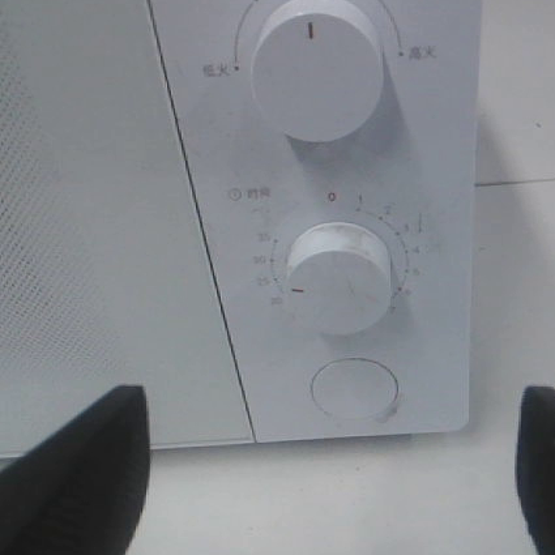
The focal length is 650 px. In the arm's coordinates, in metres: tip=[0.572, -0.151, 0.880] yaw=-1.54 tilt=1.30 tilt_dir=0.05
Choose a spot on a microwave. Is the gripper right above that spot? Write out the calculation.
Microwave: at (196, 180)
Going straight down, the gripper lands: below the picture
Gap right in the picture ≈ -0.046 m
Gap up in the picture ≈ 0.111 m
Picture right, in the arm's axes = (cos(yaw), sin(yaw)) = (cos(-1.54), sin(-1.54)) = (0.031, -1.000)
Picture up, in the arm's axes = (-sin(yaw), cos(yaw)) = (1.000, 0.031)
Move = gap right * picture right + gap up * picture up = -0.046 * (0.031, -1.000) + 0.111 * (1.000, 0.031) = (0.110, 0.049) m
New position = tip + move = (0.572, -0.151) + (0.110, 0.049) = (0.682, -0.102) m
Distance to move = sqrt(0.110^2 + 0.049^2) = 0.120 m
Lined up (within 0.02 m)? 0.120 >= 0.02, so no
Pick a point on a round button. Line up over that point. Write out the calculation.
Round button: at (350, 389)
Going straight down, the gripper lands: below the picture
Gap right in the picture ≈ 0.001 m
Gap up in the picture ≈ 0.106 m
Picture right, in the arm's axes = (cos(yaw), sin(yaw)) = (cos(-1.54), sin(-1.54)) = (0.031, -1.000)
Picture up, in the arm's axes = (-sin(yaw), cos(yaw)) = (1.000, 0.031)
Move = gap right * picture right + gap up * picture up = 0.001 * (0.031, -1.000) + 0.106 * (1.000, 0.031) = (0.106, 0.002) m
New position = tip + move = (0.572, -0.151) + (0.106, 0.002) = (0.678, -0.149) m
Distance to move = sqrt(0.106^2 + 0.002^2) = 0.106 m
Lined up already (within 0.02 m)? 0.106 >= 0.02, so no
